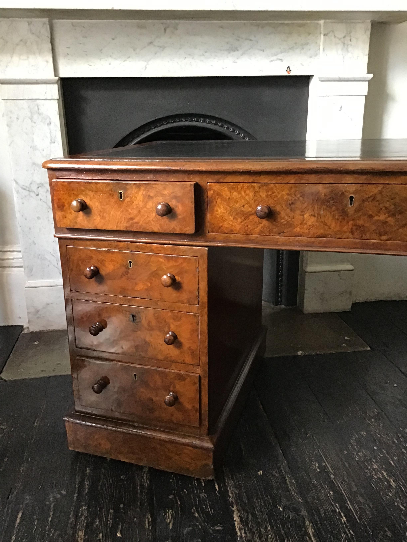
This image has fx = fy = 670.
The marble fireplace leg at (334, 123): how wide? ~0.20 metres
How long is the marble fireplace leg at (334, 123) at its longest point? ~1.10 metres
